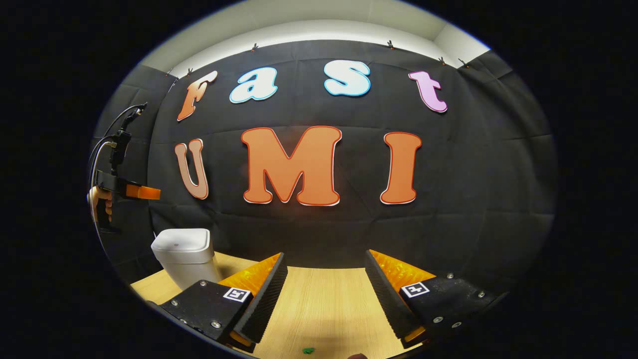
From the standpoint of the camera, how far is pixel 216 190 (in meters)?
0.603

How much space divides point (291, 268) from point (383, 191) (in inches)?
22.94

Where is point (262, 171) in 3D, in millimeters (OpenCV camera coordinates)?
(-215, -62, 574)

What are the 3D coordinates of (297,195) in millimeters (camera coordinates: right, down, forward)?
(-85, 42, 600)

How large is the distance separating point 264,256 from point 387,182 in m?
0.674

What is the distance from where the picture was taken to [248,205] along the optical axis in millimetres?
615

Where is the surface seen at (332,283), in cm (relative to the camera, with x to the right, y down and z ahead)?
(5.4, 47.1, 55.1)

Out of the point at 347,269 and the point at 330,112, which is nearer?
the point at 330,112

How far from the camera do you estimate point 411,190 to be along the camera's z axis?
582mm

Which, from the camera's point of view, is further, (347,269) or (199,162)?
(347,269)

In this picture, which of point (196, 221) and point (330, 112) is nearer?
point (330, 112)

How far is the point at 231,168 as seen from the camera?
58.0 centimetres

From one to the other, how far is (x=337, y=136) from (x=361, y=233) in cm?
45.3

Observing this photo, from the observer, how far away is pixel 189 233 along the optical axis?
1.389 feet

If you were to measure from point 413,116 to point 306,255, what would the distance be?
2.757 ft

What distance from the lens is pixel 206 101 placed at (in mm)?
537

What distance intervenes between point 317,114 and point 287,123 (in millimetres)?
119

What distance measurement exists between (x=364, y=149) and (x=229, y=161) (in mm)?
543

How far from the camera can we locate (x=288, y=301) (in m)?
0.427

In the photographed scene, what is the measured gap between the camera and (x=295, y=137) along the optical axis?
55.0 centimetres

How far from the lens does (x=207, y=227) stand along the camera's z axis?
26.29 inches
